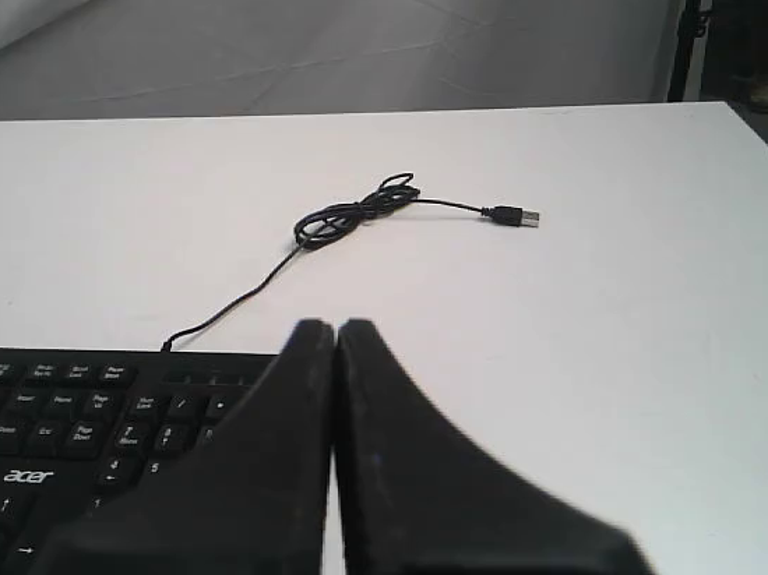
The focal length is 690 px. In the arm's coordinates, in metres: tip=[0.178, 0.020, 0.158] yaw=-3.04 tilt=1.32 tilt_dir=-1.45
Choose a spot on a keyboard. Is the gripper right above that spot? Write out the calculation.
Keyboard: at (35, 441)
Spot straight below the gripper: below the image
Error right in the image ≈ -0.149 m
Error up in the image ≈ 0.130 m
Image right, in the arm's axes = (cos(yaw), sin(yaw)) = (cos(-3.04), sin(-3.04)) = (-0.995, -0.101)
Image up, in the arm's axes = (-sin(yaw), cos(yaw)) = (0.101, -0.995)
Move = error right × image right + error up × image up = -0.149 × (-0.995, -0.101) + 0.130 × (0.101, -0.995) = (0.161, -0.114) m
Goal = tip + move = (0.178, 0.020) + (0.161, -0.114) = (0.339, -0.094) m
Distance to move = √(0.161² + (-0.114)²) = 0.197 m
Lined up (within 0.02 m)? 0.197 ≥ 0.02, so no
